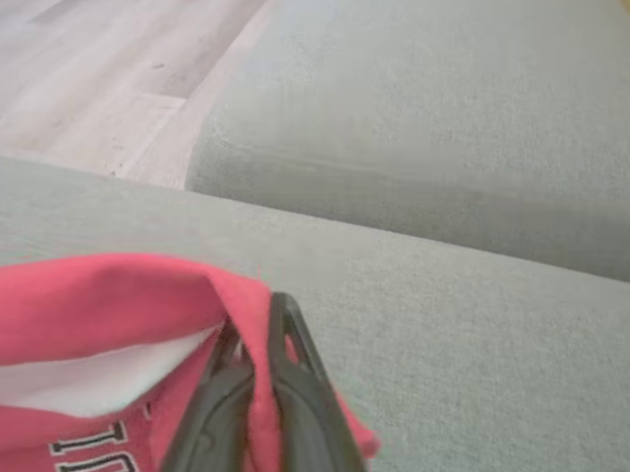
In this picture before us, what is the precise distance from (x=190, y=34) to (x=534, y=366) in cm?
145.0

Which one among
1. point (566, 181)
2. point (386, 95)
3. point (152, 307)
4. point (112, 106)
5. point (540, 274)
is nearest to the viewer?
point (152, 307)

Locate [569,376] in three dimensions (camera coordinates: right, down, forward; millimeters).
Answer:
(135, 76, 245)

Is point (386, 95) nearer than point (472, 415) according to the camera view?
No

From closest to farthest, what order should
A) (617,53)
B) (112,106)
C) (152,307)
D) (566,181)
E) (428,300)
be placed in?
(152,307) → (428,300) → (566,181) → (617,53) → (112,106)

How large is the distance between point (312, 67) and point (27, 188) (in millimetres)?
327

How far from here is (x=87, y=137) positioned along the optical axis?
1003mm

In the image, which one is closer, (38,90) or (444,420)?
(444,420)

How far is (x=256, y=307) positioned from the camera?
0.303ft

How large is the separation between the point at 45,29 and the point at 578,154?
1.597m

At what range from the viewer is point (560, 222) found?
1.381ft

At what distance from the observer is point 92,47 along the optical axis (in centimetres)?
131.1

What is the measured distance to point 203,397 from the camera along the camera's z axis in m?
0.070

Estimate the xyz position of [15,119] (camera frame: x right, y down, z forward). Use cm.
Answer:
(-74.7, -29.6, 103.5)

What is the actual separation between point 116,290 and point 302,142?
36.3 cm

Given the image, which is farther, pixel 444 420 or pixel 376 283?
pixel 376 283

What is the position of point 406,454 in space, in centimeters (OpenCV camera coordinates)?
(4.2, 10.0, 20.0)

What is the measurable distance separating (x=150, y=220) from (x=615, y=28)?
68.5 centimetres

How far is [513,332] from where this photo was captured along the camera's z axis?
0.264m

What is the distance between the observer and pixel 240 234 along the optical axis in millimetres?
309

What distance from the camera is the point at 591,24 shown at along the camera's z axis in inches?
25.54

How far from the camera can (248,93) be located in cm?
49.0

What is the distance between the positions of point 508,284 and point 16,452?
0.283 metres
